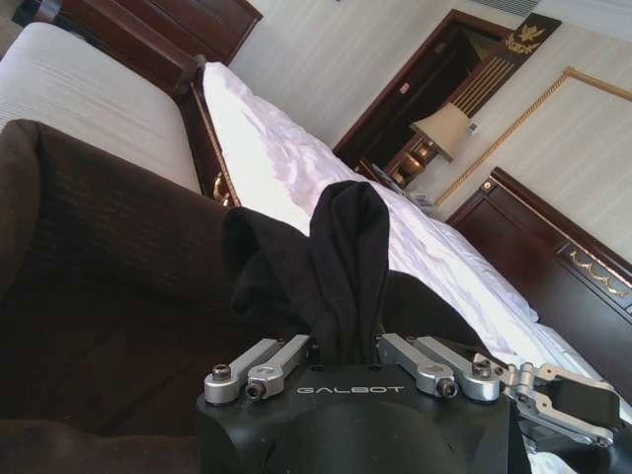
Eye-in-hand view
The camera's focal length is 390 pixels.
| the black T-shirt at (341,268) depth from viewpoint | 17.6 cm. |
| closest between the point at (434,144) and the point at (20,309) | The point at (20,309). |
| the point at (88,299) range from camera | 45.9 cm. |
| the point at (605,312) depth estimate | 205.3 cm. |
